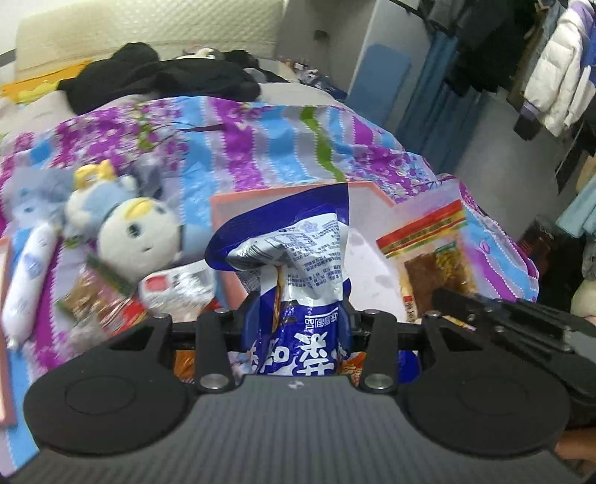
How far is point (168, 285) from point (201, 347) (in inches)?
12.16

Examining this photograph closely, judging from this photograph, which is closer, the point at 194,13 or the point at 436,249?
the point at 436,249

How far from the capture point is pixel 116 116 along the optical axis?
1.619 feet

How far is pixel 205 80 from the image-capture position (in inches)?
29.22

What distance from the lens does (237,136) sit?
25.08 inches

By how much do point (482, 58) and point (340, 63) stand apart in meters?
1.105

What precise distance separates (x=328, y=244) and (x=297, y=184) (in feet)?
1.733

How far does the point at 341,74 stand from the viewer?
1.775 m

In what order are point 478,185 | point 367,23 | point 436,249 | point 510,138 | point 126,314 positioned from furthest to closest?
point 478,185 → point 510,138 → point 367,23 → point 126,314 → point 436,249

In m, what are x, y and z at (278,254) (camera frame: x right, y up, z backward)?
(-0.009, -0.010, -0.139)

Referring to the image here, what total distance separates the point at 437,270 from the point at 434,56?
241.6 cm

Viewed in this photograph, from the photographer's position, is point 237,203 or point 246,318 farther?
point 237,203

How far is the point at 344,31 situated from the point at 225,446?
2190mm

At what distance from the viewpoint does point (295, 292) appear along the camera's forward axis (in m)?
0.133

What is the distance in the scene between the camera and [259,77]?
44.43 inches

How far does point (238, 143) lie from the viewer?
644 mm

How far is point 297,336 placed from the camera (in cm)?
12.3

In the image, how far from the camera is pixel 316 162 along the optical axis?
751 millimetres

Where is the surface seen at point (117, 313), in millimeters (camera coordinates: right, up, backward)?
(-260, -115, -329)

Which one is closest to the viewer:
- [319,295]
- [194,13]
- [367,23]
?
[319,295]

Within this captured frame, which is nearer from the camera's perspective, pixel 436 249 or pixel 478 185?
pixel 436 249

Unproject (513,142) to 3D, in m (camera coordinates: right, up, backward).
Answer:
(1.631, 0.690, -1.543)

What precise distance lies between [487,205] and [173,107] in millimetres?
2287
